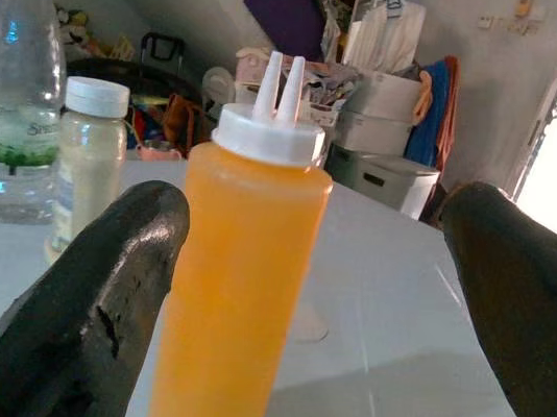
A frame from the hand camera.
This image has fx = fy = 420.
Relative to the camera, the point at (483,201) sits at a depth of 9 centimeters.
Relative to the camera, the point at (329,327) sits at a depth of 33 centimeters.
Relative to the camera, the point at (346,320) sits at a depth of 35 centimeters.
Relative to the camera, the point at (177,227) sits at a depth of 9 centimeters.
Relative to the camera, the point at (359,376) sits at a depth of 29 centimeters.
Relative to the camera, the point at (11,67) sits at a depth of 31 centimeters.
